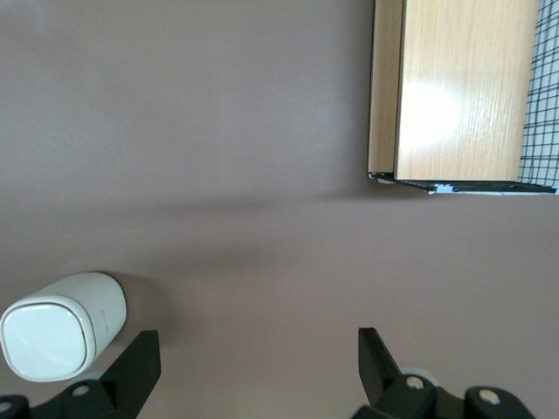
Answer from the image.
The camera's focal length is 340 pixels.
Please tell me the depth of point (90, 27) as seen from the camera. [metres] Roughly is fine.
0.54 m.
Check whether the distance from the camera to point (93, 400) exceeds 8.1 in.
No.
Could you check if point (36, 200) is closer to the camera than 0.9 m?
Yes.
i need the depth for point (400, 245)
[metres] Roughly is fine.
0.60 m.
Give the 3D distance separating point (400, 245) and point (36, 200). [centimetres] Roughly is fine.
65 cm.
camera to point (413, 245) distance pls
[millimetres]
599 mm.
